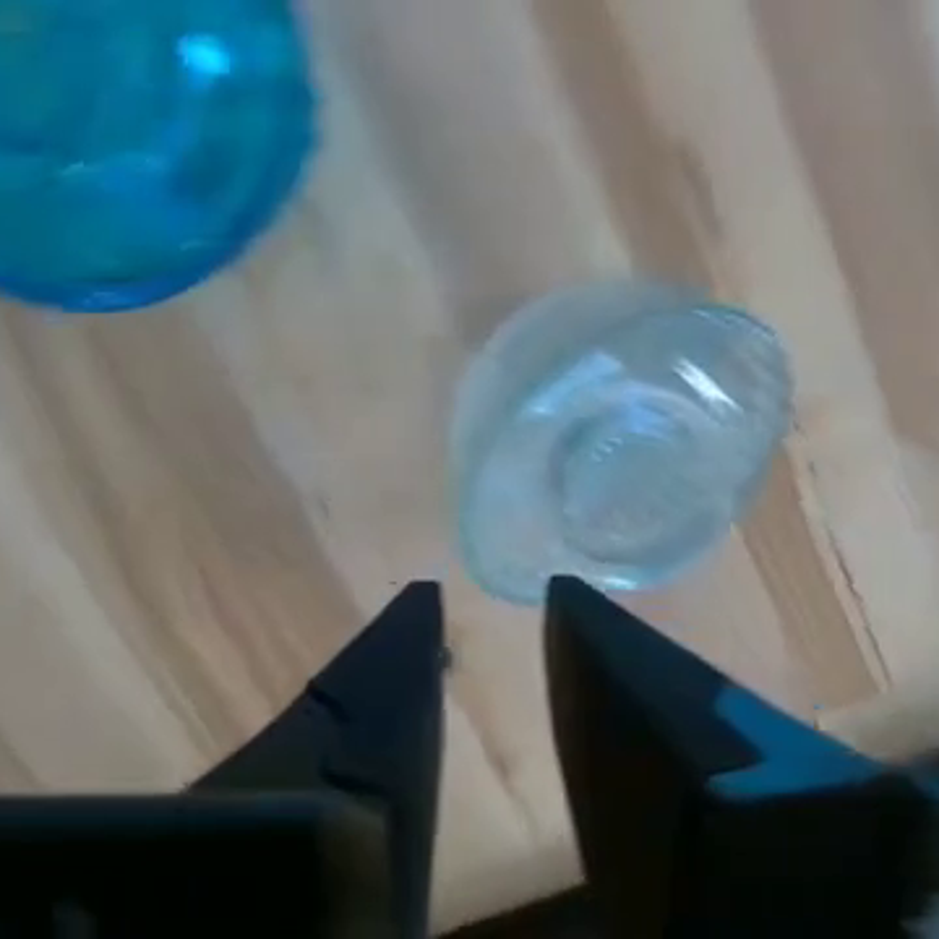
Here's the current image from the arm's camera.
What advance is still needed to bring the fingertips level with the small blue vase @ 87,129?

Approx. 27 mm

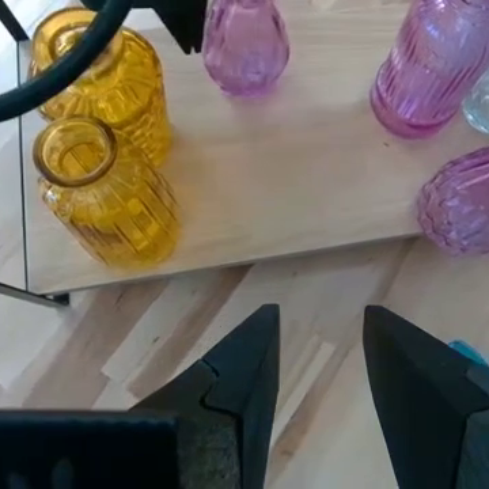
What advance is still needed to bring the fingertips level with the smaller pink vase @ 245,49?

Approx. 213 mm

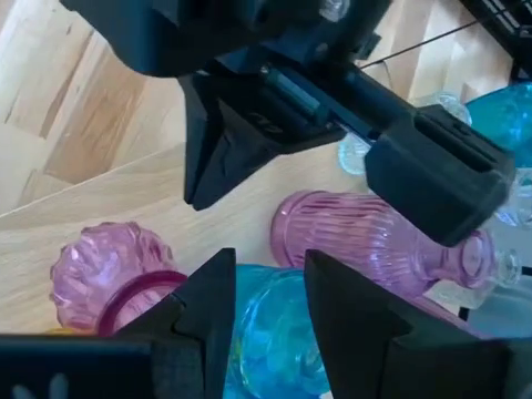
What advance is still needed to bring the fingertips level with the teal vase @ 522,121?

Approx. 257 mm

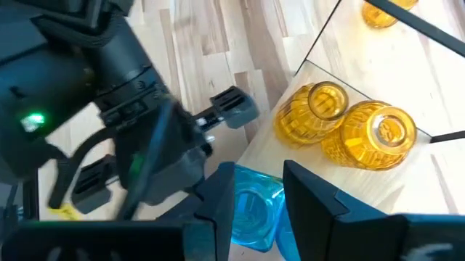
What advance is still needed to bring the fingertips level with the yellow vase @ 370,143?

Approx. 102 mm

